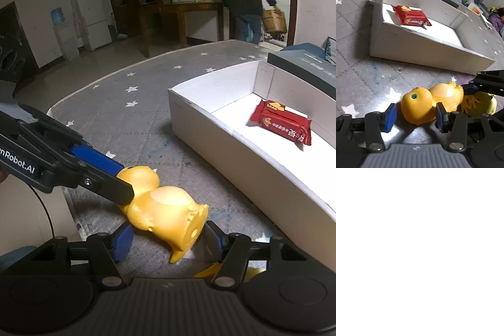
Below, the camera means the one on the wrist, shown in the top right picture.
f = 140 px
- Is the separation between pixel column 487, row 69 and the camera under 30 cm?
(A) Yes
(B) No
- (B) No
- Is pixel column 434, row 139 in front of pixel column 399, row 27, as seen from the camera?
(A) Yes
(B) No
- (B) No
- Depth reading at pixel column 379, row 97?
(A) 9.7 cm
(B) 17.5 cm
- (B) 17.5 cm
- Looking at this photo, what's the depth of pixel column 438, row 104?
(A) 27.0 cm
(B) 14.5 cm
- (B) 14.5 cm
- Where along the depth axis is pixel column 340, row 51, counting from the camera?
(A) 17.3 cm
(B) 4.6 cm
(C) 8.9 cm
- (A) 17.3 cm
